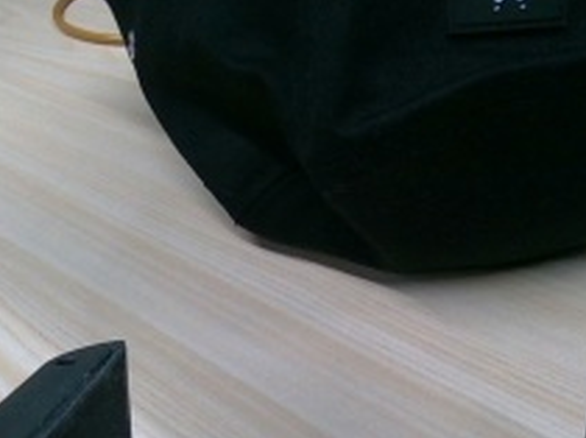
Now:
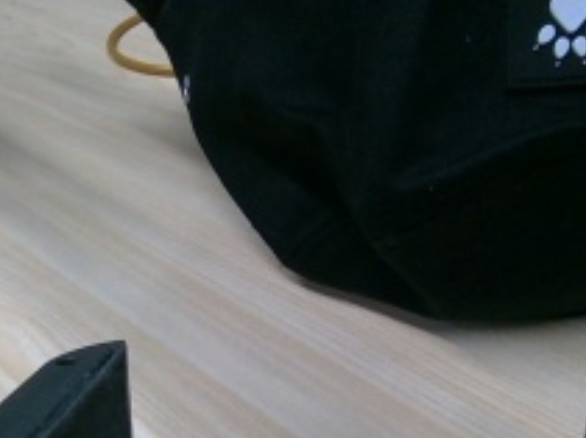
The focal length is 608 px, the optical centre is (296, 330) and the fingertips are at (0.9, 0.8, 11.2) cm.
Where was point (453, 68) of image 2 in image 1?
[394, 13]
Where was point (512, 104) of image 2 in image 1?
[453, 48]
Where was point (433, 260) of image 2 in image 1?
[384, 209]
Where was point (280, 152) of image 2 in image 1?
[228, 106]
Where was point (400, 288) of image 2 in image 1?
[352, 241]
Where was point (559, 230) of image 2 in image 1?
[504, 175]
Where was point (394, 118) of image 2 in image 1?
[338, 64]
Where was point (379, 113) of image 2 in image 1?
[323, 59]
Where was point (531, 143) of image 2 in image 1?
[473, 87]
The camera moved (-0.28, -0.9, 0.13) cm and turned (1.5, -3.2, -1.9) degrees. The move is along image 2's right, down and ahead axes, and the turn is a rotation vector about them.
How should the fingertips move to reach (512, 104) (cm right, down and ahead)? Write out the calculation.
In image 1: (453, 48)
Lens distortion: small
Corrected for the turn = (453, 48) rotated by (-1.5, 3.2, 1.9) degrees = (497, 69)
Disparity in y = 69 - 104 = -35 px
Pixels from centre = 69 - 330 = -261 px
Depth = (focal length · move down - pixels from centre · move ahead) / disparity = (608 · (-0.9) - (-261) · 0.13) / (-35) = (-547.2 - (-33.93)) / (-35) = -513.27 / (-35) = 14.7 cm
Right of the camera = (x - centre x) · depth / focal length = (512 - 296) · 14.7 / 608 = 5.2 cm
Down from the camera = (y - centre y) · depth / focal length = (104 - 330) · 14.7 / 608 = -5.5 cm
Offset = (right, down, depth) - fingertips = (5.2, -5.5, 14.7) - (0.9, 0.8, 11.2) = (4.3, -6.3, 3.5) cm
Would closing now pinch that exact spot? no
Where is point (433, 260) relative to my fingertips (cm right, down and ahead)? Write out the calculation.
In image 1: (384, 209)
Lens distortion: small
Corrected for the turn = (384, 209) rotated by (-1.5, 3.2, 1.9) degrees = (422, 228)
Disparity in y = 228 - 260 = -32 px
Pixels from centre = 228 - 330 = -102 px
Depth = (focal length · move down - pixels from centre · move ahead) / disparity = (608 · (-0.9) - (-102) · 0.13) / (-32) = (-547.2 - (-13.26)) / (-32) = -533.94 / (-32) = 16.7 cm
Right of the camera = (x - centre x) · depth / focal length = (433 - 296) · 16.7 / 608 = 3.8 cm
Down from the camera = (y - centre y) · depth / focal length = (260 - 330) · 16.7 / 608 = -1.9 cm
Offset = (right, down, depth) - fingertips = (3.8, -1.9, 16.7) - (0.9, 0.8, 11.2) = (2.9, -2.7, 5.5) cm
Would closing now pinch that exact spot? no
